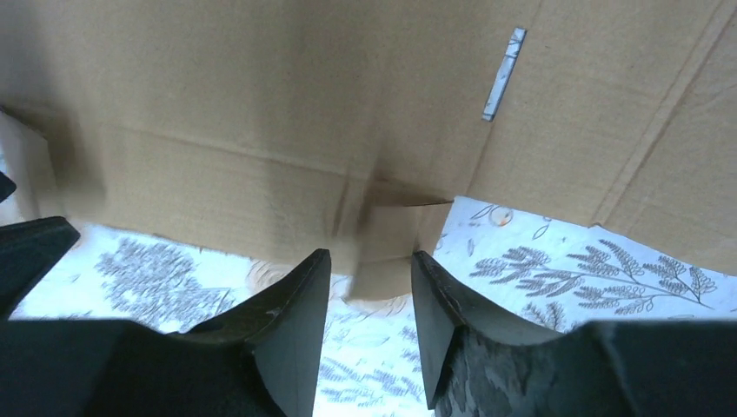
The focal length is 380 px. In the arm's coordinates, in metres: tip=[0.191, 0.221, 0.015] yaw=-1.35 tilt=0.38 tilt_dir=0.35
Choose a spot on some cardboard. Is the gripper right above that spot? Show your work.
Cardboard: pixel (223, 113)
Where the gripper would land: (370, 252)
Gap right in the image ≈ -0.051 m
Gap up in the image ≈ 0.057 m
Image right, in the arm's axes = (cos(yaw), sin(yaw)) = (cos(-1.35), sin(-1.35)) = (0.219, -0.976)
Image up, in the arm's axes = (-sin(yaw), cos(yaw)) = (0.976, 0.219)
Move = gap right × image right + gap up × image up = -0.051 × (0.219, -0.976) + 0.057 × (0.976, 0.219) = (0.044, 0.062) m
New position = tip + move = (0.191, 0.221) + (0.044, 0.062) = (0.235, 0.283) m
Length of the move = √(0.044² + 0.062²) = 0.076 m
Lined up (within 0.02 m)? 0.076 ≥ 0.02, so no
